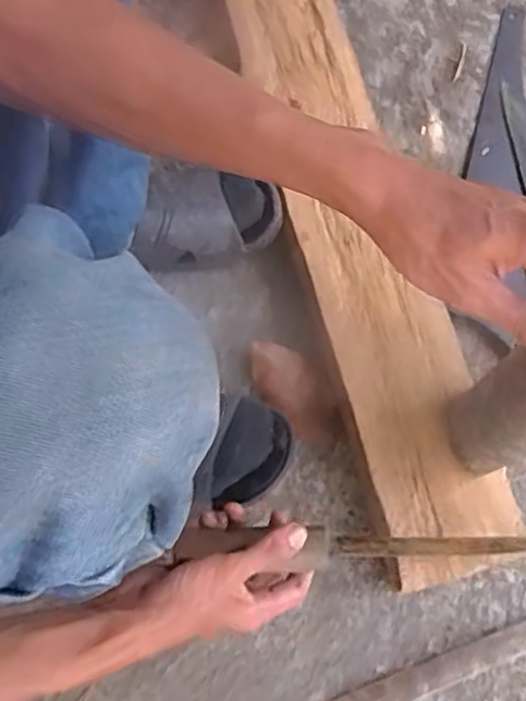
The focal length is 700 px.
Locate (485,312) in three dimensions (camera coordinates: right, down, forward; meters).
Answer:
(0.114, -0.020, 0.345)

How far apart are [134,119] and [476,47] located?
0.56 meters

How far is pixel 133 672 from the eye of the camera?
64.3 centimetres

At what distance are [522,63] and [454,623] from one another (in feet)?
1.94

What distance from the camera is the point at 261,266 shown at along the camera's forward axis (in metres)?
0.70

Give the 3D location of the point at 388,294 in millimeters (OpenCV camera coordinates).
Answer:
(119, -54, 645)

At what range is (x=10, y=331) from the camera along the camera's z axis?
213 mm

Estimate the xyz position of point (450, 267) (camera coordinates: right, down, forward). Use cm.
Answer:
(9.4, -4.2, 33.7)

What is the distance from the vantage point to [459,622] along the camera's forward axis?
63.0 centimetres

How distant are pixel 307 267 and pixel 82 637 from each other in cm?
35.1

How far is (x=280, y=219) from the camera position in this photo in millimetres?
676

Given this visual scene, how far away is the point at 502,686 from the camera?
618mm

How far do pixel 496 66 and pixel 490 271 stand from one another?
0.52 metres

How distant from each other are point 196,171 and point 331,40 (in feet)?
0.67

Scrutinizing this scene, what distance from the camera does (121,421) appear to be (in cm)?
22.3

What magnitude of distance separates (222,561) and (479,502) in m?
0.22

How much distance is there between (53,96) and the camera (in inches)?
13.87

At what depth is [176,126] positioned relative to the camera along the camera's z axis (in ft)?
1.14
